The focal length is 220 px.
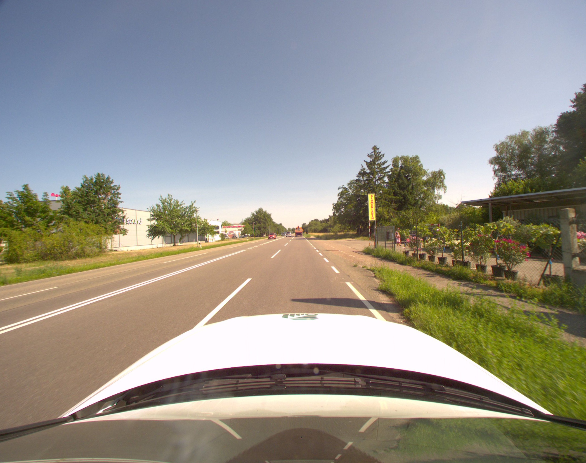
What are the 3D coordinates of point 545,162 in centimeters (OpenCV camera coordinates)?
(3444, -925, 3039)

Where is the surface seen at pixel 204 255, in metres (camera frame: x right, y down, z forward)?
(-7.22, 1.92, 17.03)

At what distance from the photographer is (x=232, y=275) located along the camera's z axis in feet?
25.6

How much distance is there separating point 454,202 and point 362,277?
25.3 meters

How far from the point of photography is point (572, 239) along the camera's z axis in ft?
15.6

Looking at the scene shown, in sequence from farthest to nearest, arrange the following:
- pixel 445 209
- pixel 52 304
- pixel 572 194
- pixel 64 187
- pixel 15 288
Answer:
1. pixel 445 209
2. pixel 64 187
3. pixel 572 194
4. pixel 15 288
5. pixel 52 304

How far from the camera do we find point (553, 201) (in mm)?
14292

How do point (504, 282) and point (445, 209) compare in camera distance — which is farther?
point (445, 209)

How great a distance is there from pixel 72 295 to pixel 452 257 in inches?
496

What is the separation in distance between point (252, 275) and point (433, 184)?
171 feet

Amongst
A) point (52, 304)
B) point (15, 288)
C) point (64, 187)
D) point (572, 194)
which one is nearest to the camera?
point (52, 304)

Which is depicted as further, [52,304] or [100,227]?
[100,227]

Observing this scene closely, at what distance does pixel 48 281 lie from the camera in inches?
349

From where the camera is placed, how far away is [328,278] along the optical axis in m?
7.01

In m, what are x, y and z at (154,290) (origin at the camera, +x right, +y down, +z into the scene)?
(-3.81, 1.60, 5.86)

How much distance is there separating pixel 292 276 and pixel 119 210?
25.4 meters

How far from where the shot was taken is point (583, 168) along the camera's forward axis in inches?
672

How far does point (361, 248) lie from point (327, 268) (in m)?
11.9

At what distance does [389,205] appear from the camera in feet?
129

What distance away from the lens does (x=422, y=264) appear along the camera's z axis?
29.6 feet

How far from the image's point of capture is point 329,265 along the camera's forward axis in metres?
9.78

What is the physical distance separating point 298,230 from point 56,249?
205ft

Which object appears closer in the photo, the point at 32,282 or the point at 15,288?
the point at 15,288
